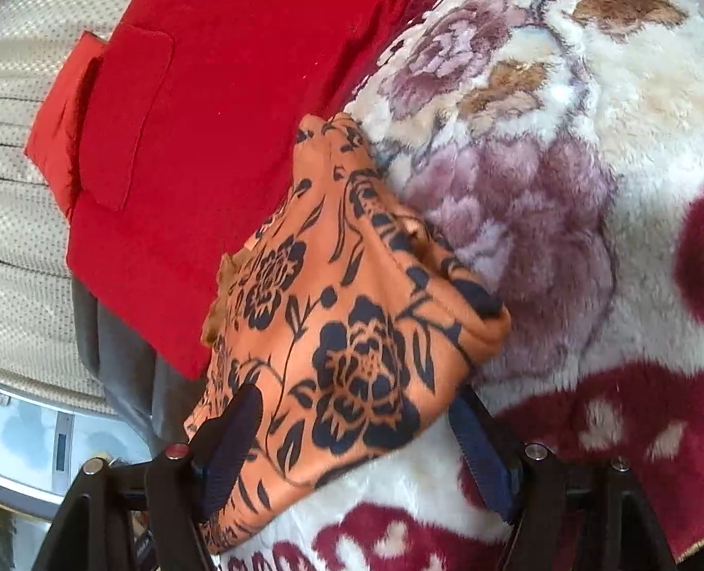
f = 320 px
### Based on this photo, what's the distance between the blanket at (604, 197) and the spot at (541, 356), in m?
0.066 m

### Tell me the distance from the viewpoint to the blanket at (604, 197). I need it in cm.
8.8 cm

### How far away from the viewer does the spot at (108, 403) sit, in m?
0.795 m

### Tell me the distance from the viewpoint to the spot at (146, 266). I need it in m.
0.514 m

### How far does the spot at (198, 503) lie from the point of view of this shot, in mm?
58 mm

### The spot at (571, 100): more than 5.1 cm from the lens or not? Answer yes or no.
yes

